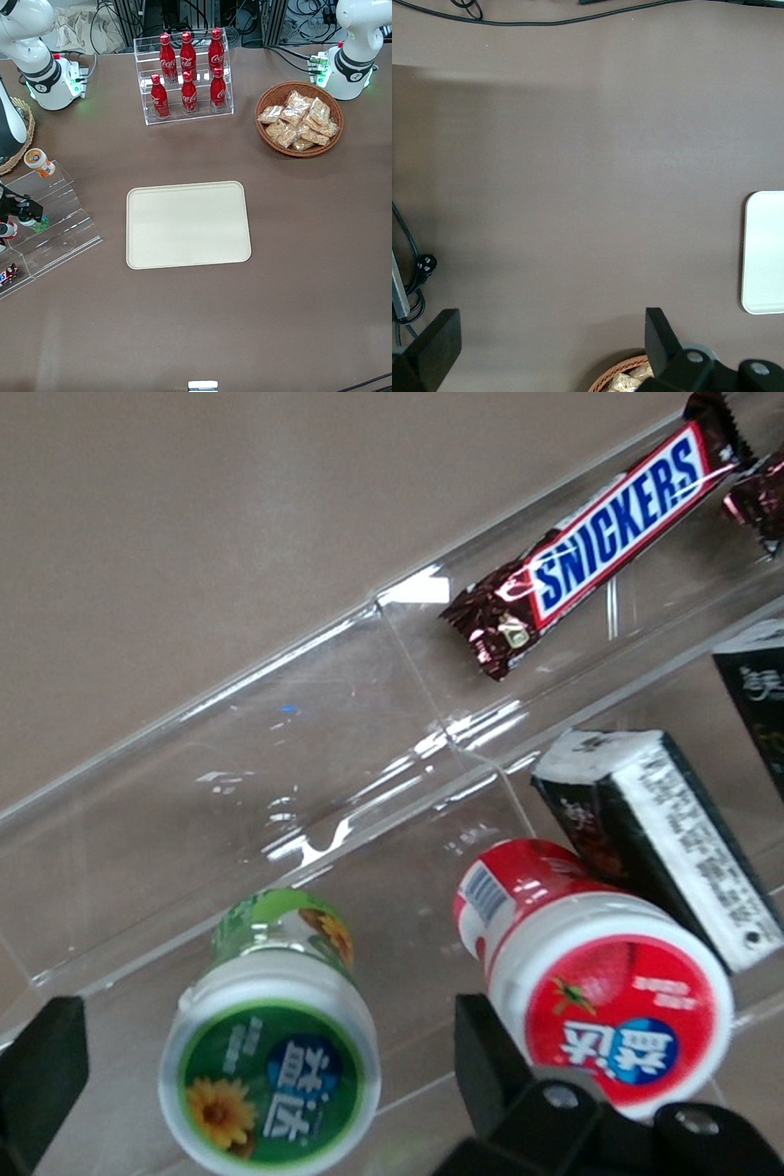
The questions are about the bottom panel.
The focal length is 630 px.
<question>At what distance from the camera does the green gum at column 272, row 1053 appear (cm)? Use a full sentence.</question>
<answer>The green gum at column 272, row 1053 appears at a camera distance of 15.1cm.</answer>
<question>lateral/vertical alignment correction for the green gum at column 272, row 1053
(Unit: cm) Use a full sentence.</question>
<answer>Lining the jaws up with the green gum at column 272, row 1053 requires a translation of 0.1cm left and 1.0cm down.</answer>
